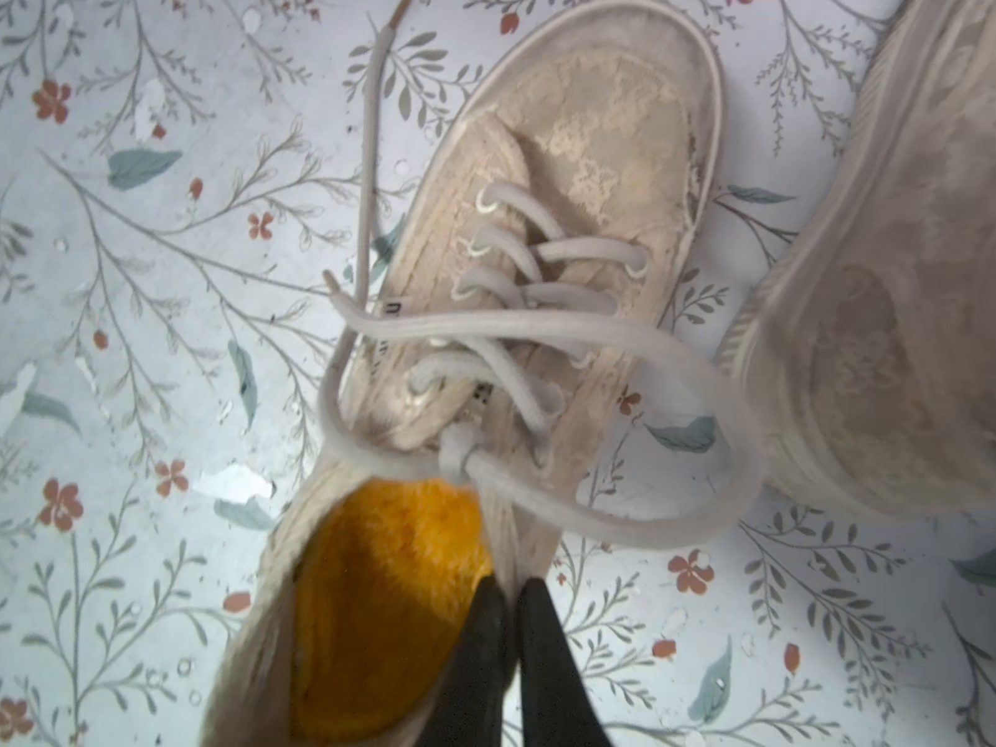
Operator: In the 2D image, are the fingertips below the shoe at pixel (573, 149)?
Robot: Yes
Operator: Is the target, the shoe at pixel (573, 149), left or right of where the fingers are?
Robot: Right
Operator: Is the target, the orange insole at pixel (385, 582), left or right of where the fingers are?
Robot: Left
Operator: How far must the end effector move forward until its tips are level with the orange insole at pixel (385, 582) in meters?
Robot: 0.010m
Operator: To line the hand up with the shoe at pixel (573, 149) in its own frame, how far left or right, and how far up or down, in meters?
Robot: Right 0.022m, up 0.085m
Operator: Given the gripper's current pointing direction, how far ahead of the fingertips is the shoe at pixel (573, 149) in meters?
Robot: 0.116m
